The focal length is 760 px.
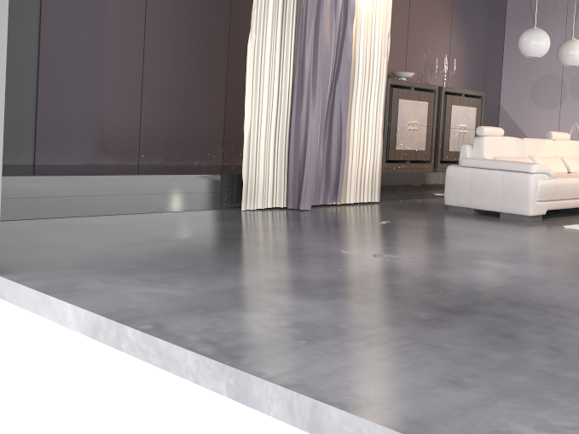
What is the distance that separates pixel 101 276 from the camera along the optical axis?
11.8 ft

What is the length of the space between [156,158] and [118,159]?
402mm

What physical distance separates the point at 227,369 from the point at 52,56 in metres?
4.68

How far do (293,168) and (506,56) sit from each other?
6083 millimetres

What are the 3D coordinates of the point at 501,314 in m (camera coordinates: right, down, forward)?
(0.91, 0.41, 3.21)

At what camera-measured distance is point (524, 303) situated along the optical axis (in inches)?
136

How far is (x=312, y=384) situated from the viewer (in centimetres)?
224

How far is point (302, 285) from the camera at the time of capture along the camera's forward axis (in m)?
3.60

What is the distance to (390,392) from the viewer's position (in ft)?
7.23

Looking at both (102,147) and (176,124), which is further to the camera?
(176,124)

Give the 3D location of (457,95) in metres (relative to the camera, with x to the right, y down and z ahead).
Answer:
(2.29, -1.66, 10.10)

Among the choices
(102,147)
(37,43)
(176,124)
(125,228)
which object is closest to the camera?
(125,228)

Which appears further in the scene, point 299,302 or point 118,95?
point 118,95

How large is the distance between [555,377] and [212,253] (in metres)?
2.34

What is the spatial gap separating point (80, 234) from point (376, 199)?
12.2ft

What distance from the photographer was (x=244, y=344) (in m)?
2.62

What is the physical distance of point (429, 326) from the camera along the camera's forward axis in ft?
9.72

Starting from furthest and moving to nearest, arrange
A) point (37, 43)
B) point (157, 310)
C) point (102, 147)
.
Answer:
point (102, 147) → point (37, 43) → point (157, 310)

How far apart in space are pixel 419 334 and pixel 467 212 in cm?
456

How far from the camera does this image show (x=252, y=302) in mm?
3221

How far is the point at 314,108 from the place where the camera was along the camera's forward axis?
668 centimetres

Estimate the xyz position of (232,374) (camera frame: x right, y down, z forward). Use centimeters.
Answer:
(-17, 48, 237)

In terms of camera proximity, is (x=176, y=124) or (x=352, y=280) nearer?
(x=352, y=280)
